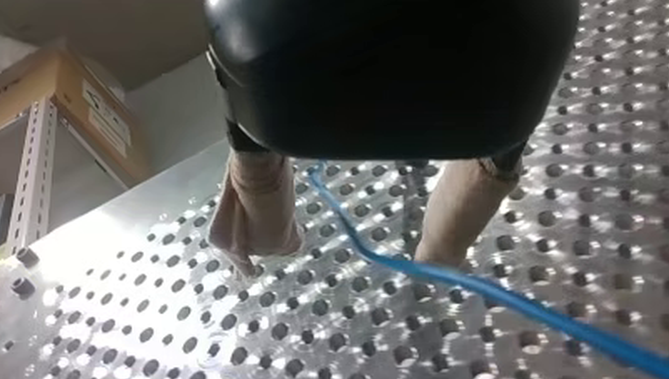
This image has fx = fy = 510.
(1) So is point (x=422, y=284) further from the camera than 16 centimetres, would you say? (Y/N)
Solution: Y.
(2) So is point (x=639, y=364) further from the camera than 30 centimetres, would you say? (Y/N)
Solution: N.
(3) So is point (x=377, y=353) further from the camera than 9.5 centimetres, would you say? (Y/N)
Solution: Y.
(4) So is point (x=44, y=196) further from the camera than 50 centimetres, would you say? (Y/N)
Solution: Y.
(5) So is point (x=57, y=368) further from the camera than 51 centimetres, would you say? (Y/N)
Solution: N.
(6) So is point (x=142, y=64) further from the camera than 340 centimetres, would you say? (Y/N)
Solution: N.
